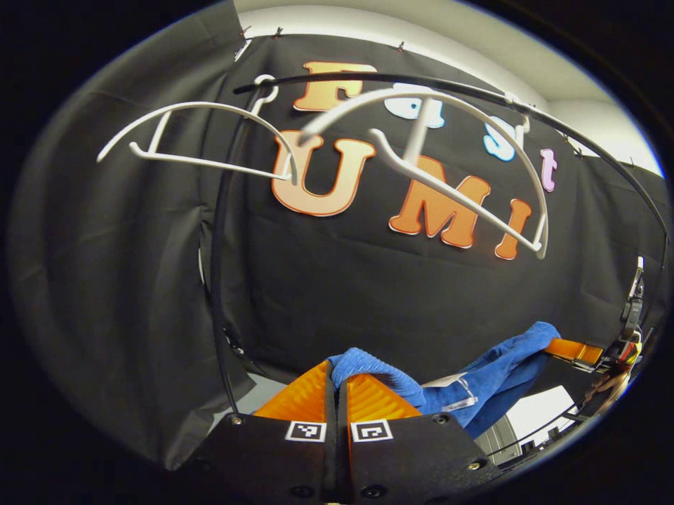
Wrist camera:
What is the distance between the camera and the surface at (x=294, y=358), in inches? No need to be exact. 37 inches
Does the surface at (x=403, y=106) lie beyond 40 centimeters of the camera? yes
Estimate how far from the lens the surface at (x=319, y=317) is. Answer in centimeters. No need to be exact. 87 centimeters
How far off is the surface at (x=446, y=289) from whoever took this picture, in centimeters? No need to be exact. 79 centimeters
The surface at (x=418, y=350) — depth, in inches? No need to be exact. 34 inches
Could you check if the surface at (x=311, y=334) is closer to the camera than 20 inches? no
